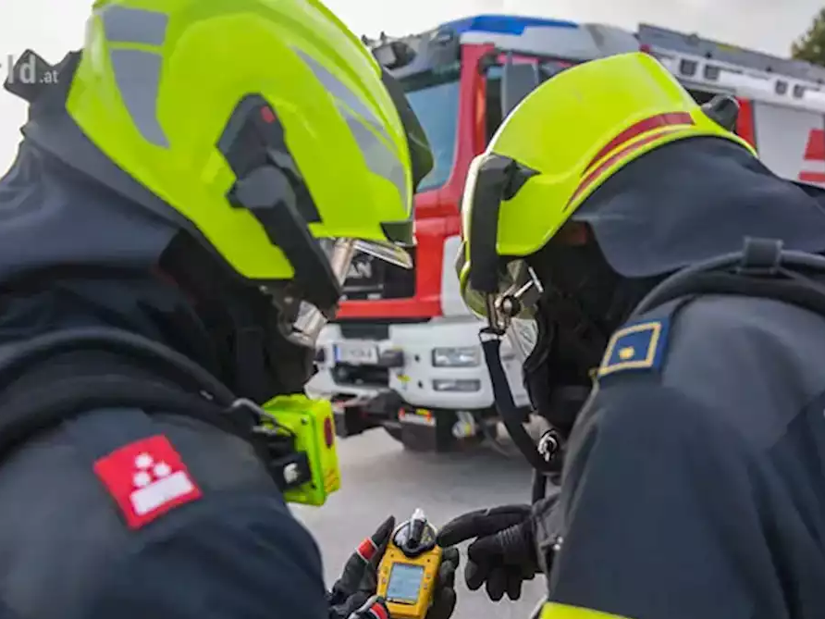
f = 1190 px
The distance from the yellow-green fire helmet at pixel <565, 159> to the handheld measuring device at pixel <411, 570> is 50 centimetres.
